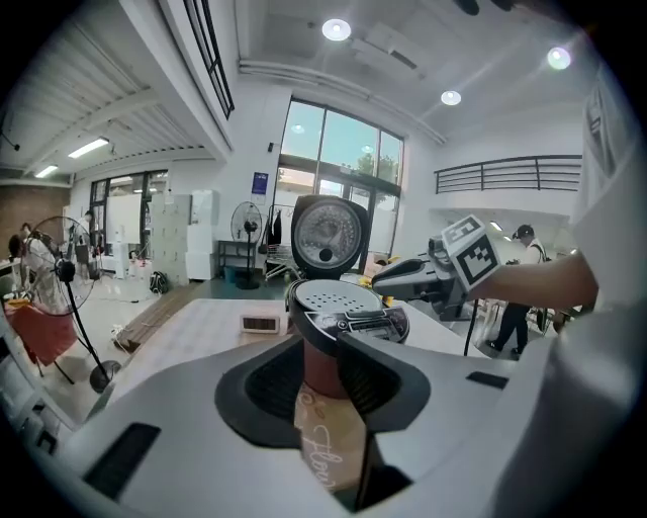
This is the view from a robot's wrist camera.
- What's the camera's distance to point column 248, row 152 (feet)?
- 8.8 ft
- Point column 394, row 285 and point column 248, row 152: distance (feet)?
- 12.3 ft
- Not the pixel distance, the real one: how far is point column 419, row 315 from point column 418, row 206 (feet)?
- 15.5 ft
